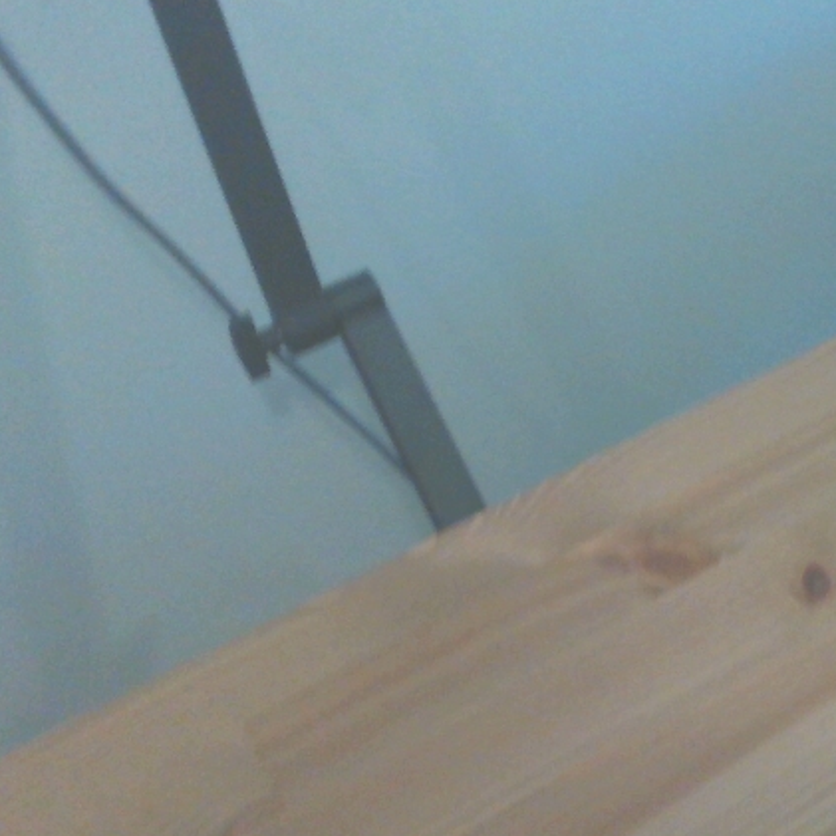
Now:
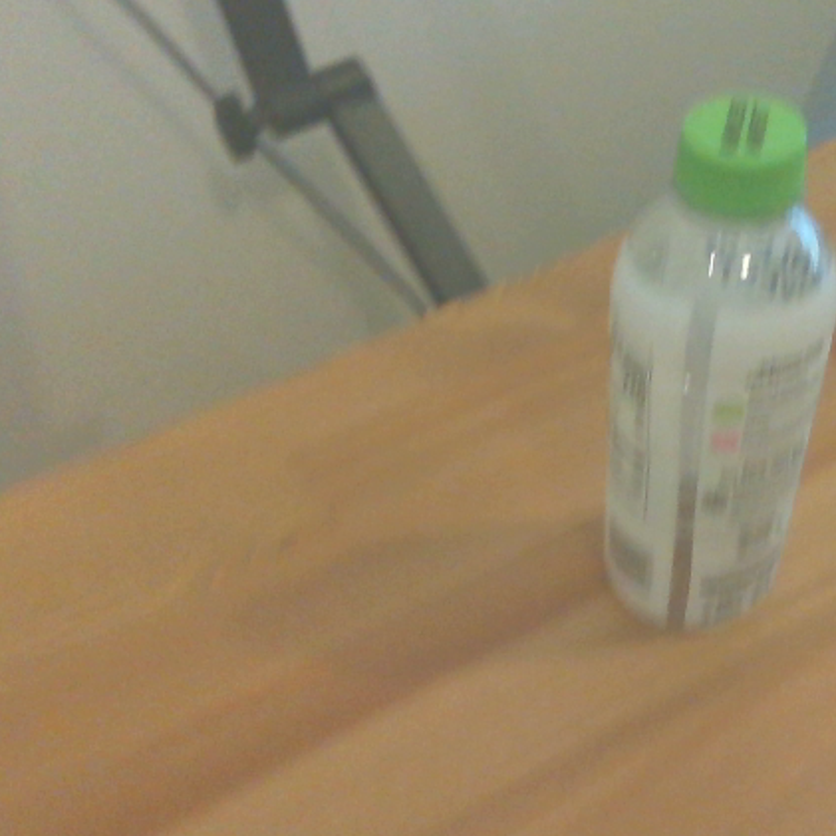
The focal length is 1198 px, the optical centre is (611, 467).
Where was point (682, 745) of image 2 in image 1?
out of view
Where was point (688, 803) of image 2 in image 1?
out of view
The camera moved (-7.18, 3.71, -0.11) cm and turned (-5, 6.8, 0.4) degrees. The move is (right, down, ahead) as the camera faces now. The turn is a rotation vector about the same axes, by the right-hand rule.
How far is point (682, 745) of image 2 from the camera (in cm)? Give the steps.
In image 1: out of view, so can't triangulate
Depth by eye ~ 38.8 cm
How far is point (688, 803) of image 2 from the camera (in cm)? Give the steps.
In image 1: out of view, so can't triangulate
Depth by eye ~ 37.6 cm
